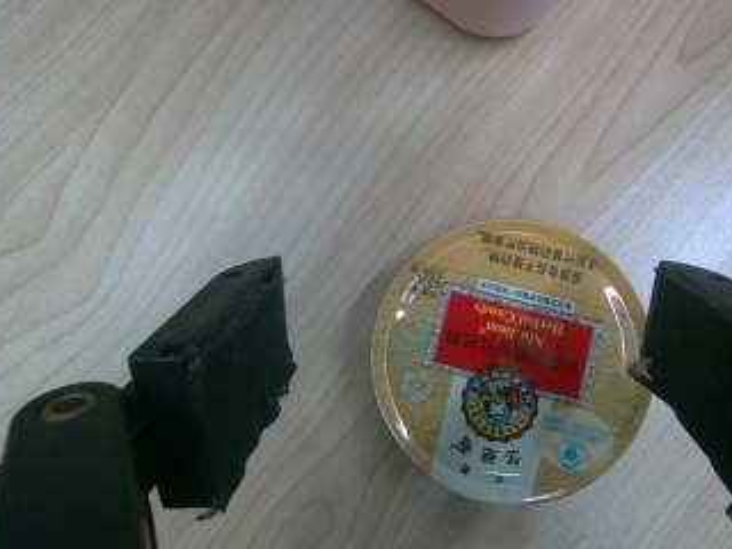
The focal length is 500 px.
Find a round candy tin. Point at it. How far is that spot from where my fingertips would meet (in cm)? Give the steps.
Where the fingertips would meet: at (463, 307), depth ~ 11.4 cm
Round candy tin: at (513, 401), depth ~ 12.0 cm
Ahead = object depth - fingertip depth = 12.0 - 11.4 = 0.6 cm
Right of the fingertips ~ 1.3 cm
Down from the fingertips ~ 2.3 cm
Straight-line distance = sqrt(ahead**2 + right**2 + down**2) = sqrt(0.6**2 + 1.3**2 + 2.3**2) = 2.7 cm
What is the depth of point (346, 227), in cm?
15.1
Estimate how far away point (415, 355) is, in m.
0.122
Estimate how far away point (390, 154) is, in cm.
15.3
